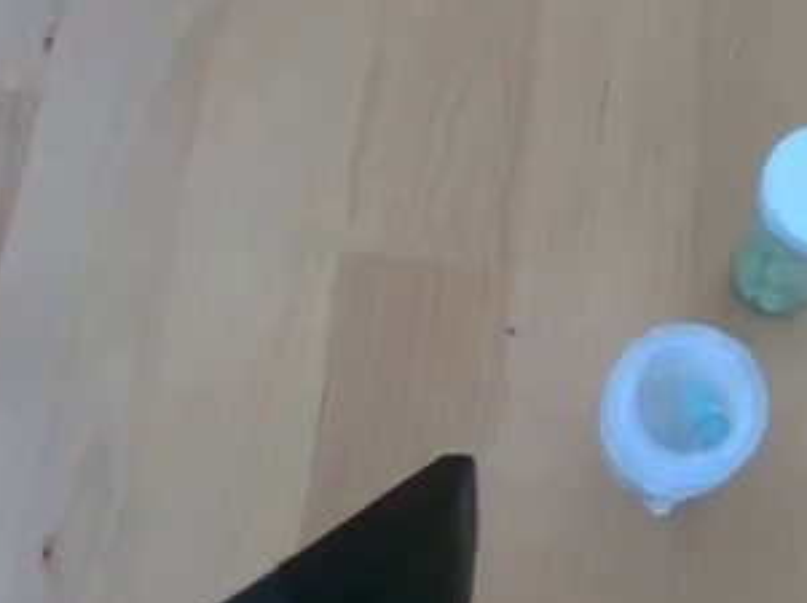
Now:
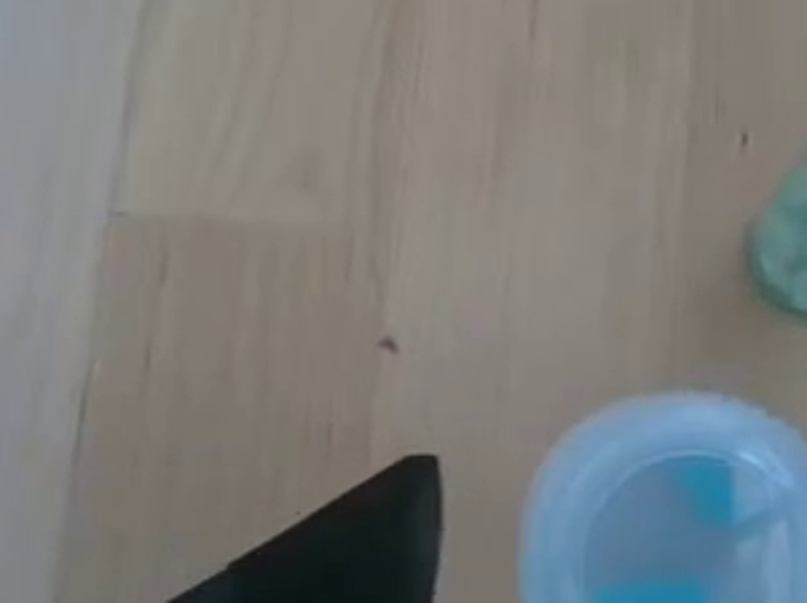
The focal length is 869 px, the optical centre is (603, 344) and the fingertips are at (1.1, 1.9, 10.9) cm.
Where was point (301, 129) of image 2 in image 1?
[456, 203]
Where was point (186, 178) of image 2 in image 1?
[386, 231]
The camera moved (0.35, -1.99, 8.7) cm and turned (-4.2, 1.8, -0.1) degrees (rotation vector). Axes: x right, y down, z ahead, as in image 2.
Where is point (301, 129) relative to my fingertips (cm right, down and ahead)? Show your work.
In image 1: (456, 203)
Lens distortion: small
Without the rotation = (456, 203) rotated by (4.2, -1.8, 0.1) degrees = (426, 135)
Parallax in x = 426 - 301 = 125 px
Pixels from centre = 426 - 603 = -177 px
Depth = (focal length · move right - pixels from centre · move ahead) / parallax = (869 · 0.35 - (-177) · 8.7) / 125 = (304.15 - (-1539.9)) / 125 = 1844.05 / 125 = 14.8 cm
Right of the camera = (x - centre x) · depth / focal length = (301 - 603) · 14.8 / 869 = -5.1 cm
Down from the camera = (y - centre y) · depth / focal length = (129 - 344) · 14.8 / 869 = -3.7 cm
From the fingertips = (right, down, depth) - fingertips = (-5.1, -3.7, 14.8) - (1.1, 1.9, 10.9) = (-6.2, -5.6, 3.9) cm
Between the fingers? no
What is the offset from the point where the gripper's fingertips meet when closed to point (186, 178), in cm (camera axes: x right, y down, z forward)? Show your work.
In image 1: (386, 231)
Lens distortion: small
Without the rotation = (386, 231) rotated by (4.2, -1.8, 0.1) degrees = (354, 164)
Parallax in x = 354 - 186 = 168 px
Pixels from centre = 354 - 603 = -249 px
Depth = (focal length · move right - pixels from centre · move ahead) / parallax = (869 · 0.35 - (-249) · 8.7) / 168 = (304.15 - (-2166.3)) / 168 = 2470.45 / 168 = 14.7 cm
Right of the camera = (x - centre x) · depth / focal length = (186 - 603) · 14.7 / 869 = -7.1 cm
Down from the camera = (y - centre y) · depth / focal length = (178 - 344) · 14.7 / 869 = -2.8 cm
From the fingertips = (right, down, depth) - fingertips = (-7.1, -2.8, 14.7) - (1.1, 1.9, 10.9) = (-8.2, -4.7, 3.8) cm
Between the fingers? no
